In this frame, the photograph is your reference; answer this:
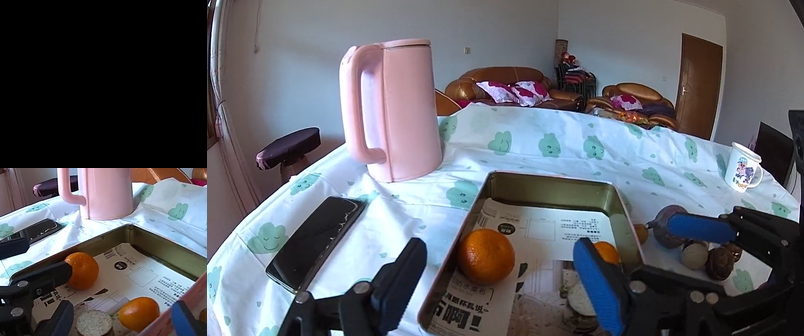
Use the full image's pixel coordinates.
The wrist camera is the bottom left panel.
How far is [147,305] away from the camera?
0.518ft

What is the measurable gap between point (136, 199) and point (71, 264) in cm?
32.5

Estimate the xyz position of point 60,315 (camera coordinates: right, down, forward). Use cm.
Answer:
(-2.6, 3.7, 9.9)

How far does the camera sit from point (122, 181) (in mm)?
384

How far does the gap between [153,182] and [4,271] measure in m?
1.168

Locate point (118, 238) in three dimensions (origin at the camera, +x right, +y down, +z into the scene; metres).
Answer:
(0.023, -0.021, 0.281)

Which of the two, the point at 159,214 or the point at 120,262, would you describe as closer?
the point at 120,262

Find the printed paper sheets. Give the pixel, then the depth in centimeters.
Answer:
(143, 273), 24.6 centimeters

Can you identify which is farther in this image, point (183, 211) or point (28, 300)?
point (183, 211)

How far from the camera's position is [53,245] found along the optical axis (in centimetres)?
33.1

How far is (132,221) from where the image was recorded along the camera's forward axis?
0.378 m

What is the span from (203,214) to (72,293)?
326 millimetres

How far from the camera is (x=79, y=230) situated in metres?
0.372

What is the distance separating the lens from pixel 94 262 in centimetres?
22.2

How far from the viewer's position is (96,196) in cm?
39.2

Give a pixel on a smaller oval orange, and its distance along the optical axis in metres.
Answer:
(139, 313), 0.155 metres

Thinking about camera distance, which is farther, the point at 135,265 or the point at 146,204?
the point at 146,204

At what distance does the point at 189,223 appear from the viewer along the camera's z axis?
36.7 cm

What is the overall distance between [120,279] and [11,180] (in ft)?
6.667
